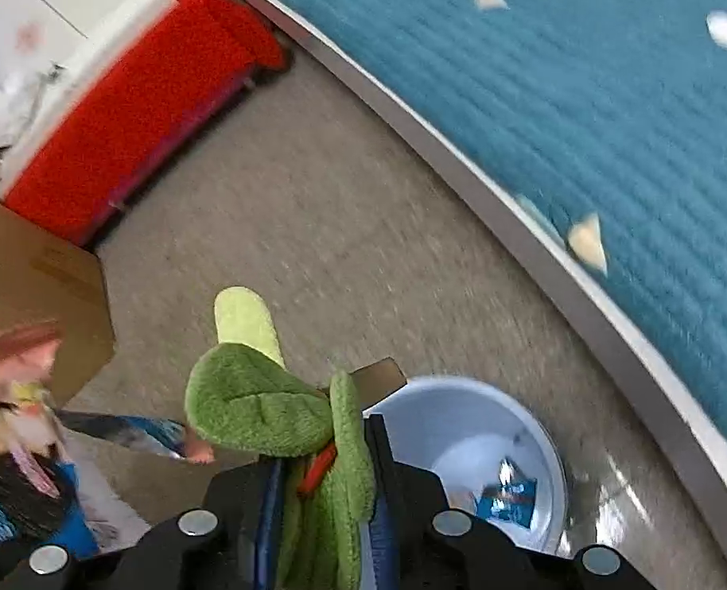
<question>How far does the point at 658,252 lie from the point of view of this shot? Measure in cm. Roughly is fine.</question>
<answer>Estimated at 25 cm.</answer>
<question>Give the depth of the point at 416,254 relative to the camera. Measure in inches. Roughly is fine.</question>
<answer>Depth: 33 in.</answer>
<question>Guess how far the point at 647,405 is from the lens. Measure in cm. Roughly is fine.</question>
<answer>Roughly 31 cm.</answer>
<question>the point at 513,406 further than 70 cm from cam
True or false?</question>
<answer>False.</answer>
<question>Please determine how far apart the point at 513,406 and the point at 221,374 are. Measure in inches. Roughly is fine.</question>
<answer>The distance is about 14 in.</answer>
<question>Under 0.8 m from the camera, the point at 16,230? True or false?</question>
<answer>False.</answer>
